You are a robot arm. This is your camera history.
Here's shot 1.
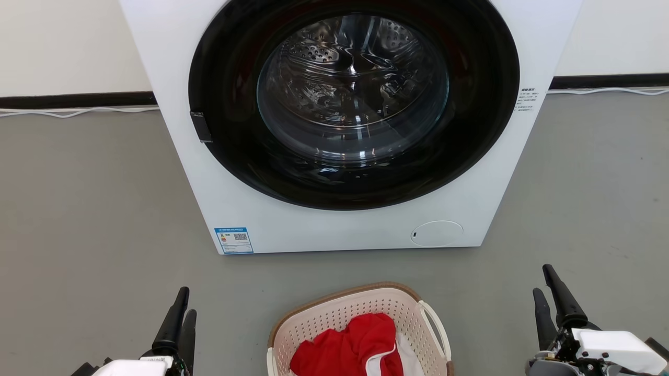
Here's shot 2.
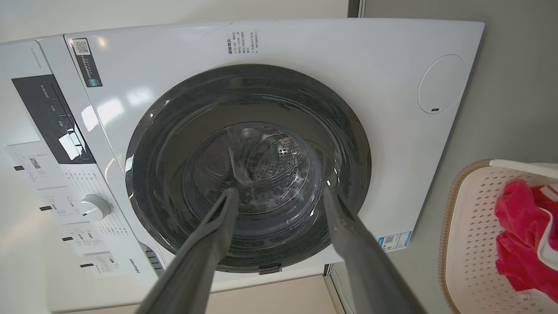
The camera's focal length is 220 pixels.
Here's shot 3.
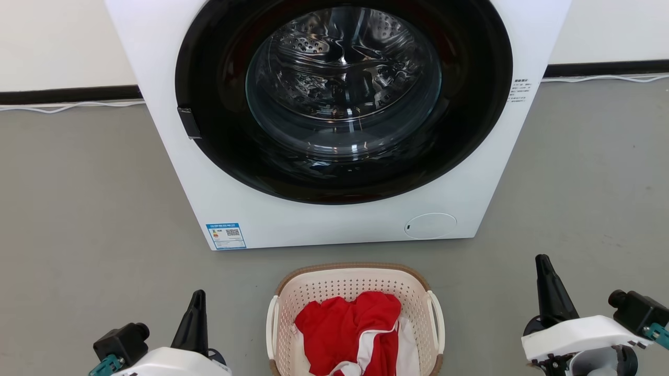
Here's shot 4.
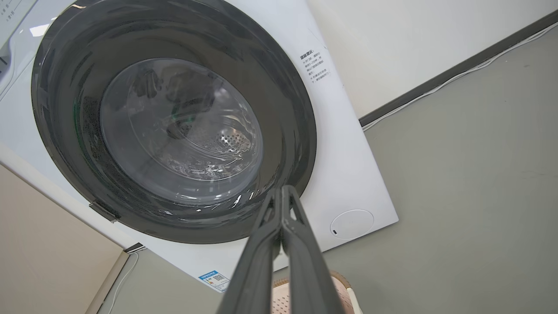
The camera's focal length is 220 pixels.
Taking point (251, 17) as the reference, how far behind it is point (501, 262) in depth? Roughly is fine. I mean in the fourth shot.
My estimate is 73 mm.
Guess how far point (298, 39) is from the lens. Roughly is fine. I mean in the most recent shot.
It's about 328 mm away.
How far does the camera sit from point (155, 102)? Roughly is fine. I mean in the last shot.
401 mm, roughly.
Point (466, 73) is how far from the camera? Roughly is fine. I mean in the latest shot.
Somewhere near 869 mm.
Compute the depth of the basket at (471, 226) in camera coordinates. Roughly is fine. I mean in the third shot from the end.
Close to 382 mm.
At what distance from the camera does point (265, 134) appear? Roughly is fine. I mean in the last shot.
The depth is 409 mm.
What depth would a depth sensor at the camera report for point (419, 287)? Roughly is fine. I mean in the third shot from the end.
I'd say 614 mm.
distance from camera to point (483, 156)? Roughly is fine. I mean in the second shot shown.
I'd say 422 mm.
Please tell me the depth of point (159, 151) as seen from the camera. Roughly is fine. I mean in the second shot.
387 mm or so.
